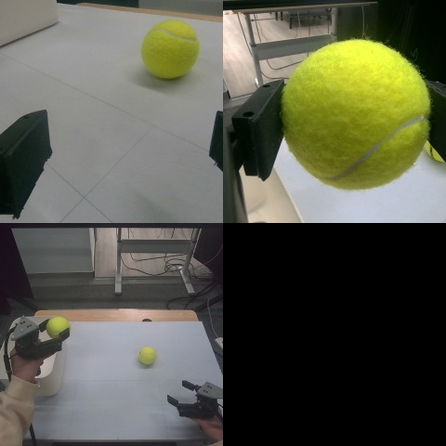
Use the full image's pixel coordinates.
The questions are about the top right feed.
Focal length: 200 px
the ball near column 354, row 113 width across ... 6.8 cm.
